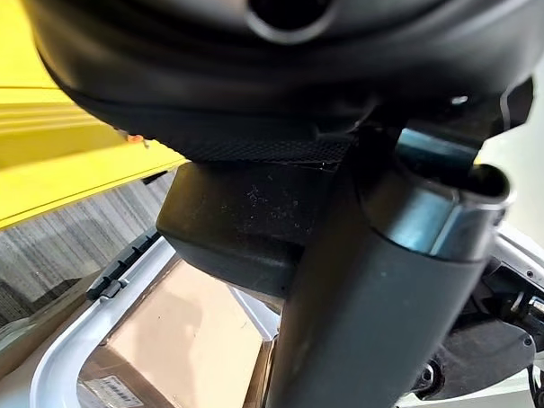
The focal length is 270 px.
Of point (14, 71) and point (83, 255), the more remote from the camera is point (83, 255).
Looking through the camera, point (36, 248) is about 686 millimetres away.
The actual distance between point (11, 240) and point (77, 281) is close to 171 millimetres.
